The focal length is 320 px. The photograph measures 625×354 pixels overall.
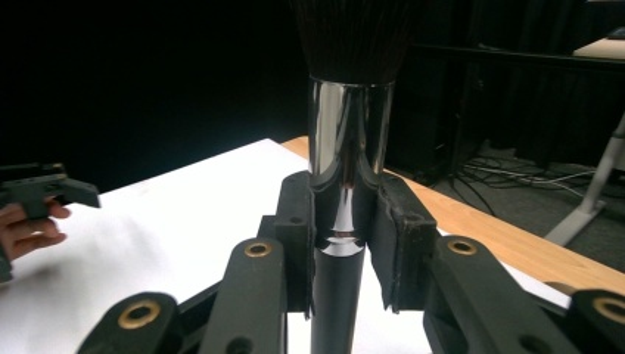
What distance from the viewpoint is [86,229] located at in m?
0.446

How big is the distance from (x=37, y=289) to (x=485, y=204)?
5.259 ft

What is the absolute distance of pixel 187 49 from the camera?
0.993m

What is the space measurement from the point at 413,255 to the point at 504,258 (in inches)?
14.22

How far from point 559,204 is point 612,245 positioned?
306mm

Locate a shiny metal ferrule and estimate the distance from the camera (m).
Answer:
(347, 148), 0.080 m

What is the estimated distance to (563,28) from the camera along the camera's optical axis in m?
1.407

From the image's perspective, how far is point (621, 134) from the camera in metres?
1.152

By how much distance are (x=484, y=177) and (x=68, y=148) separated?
1.796 meters

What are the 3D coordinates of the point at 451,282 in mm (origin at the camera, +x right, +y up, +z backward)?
(27, -20, -61)

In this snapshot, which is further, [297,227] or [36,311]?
[36,311]

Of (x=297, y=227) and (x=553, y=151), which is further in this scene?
(x=553, y=151)

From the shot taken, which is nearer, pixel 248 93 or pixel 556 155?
pixel 248 93

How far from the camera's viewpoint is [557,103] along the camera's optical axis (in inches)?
61.80

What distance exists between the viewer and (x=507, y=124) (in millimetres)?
1805

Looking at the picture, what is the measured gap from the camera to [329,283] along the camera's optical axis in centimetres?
9.7

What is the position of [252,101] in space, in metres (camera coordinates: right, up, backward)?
(-0.229, 0.292, -1.237)

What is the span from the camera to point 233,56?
111.7 cm
